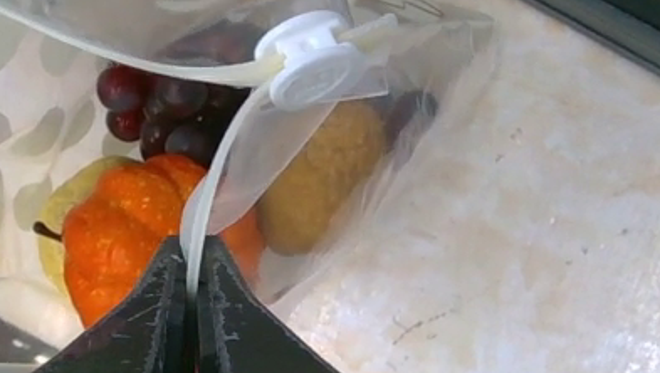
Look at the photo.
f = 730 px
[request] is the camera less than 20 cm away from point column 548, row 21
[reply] No
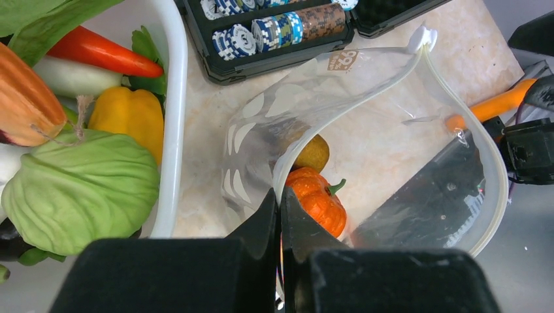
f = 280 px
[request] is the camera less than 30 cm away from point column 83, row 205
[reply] Yes
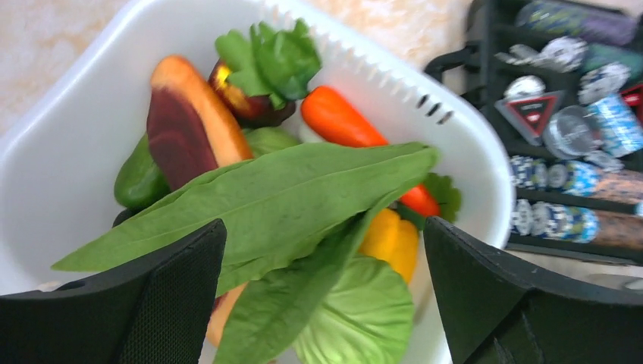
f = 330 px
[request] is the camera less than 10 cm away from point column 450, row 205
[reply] No
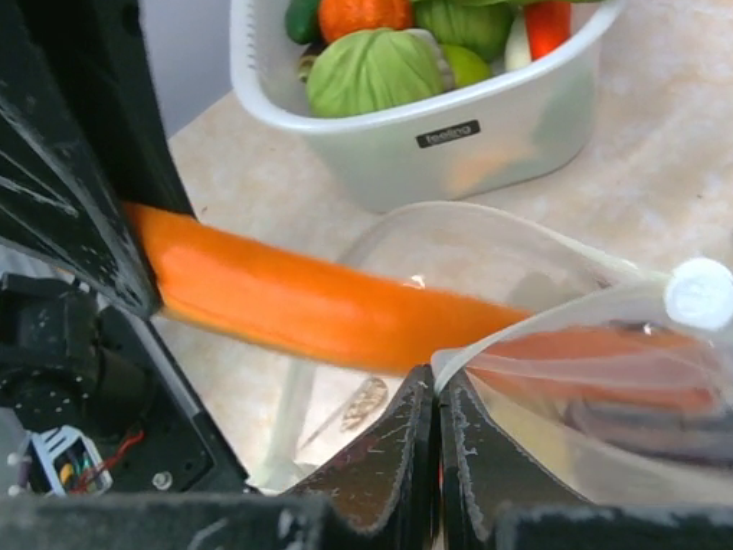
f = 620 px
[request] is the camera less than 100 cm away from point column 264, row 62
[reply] Yes
